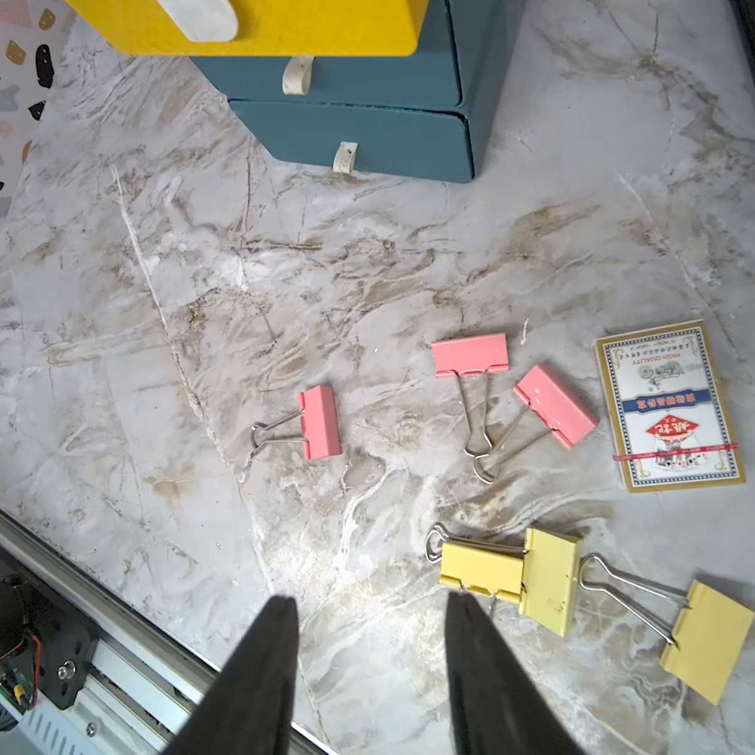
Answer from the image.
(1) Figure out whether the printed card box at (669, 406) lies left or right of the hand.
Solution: Right
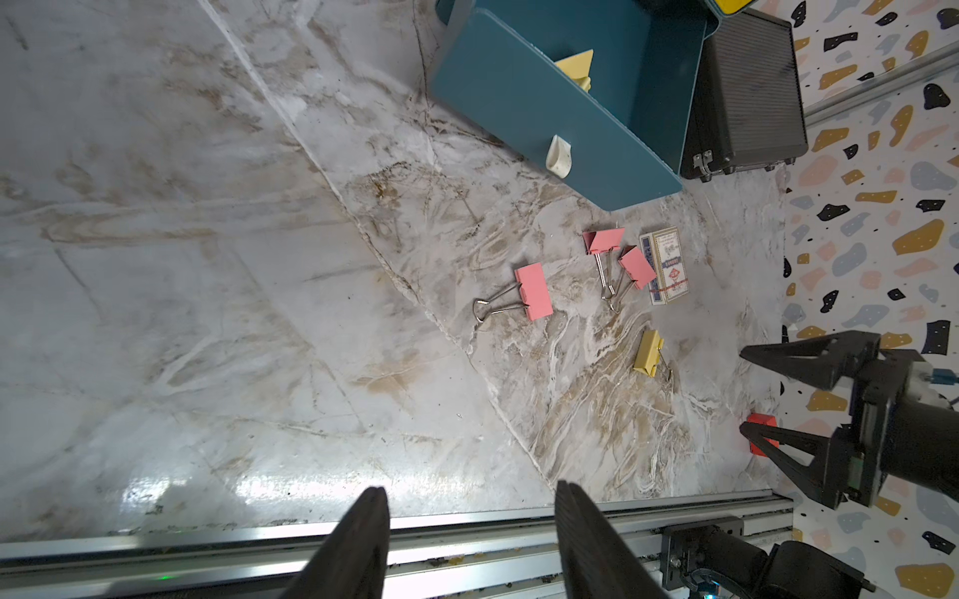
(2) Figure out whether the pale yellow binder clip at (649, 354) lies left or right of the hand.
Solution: Right
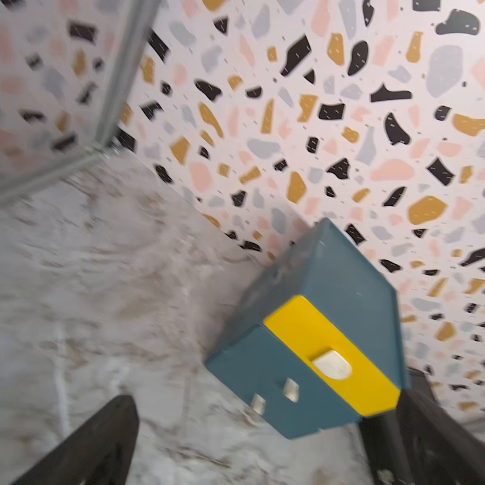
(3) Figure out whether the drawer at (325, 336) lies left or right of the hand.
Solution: Right
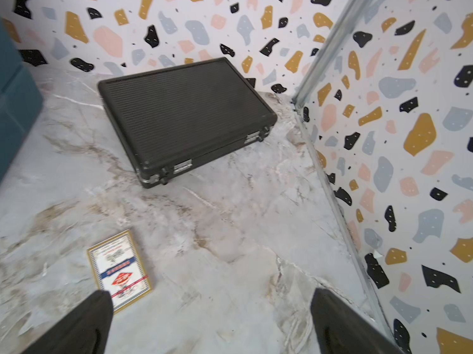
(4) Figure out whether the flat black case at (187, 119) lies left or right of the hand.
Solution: Left
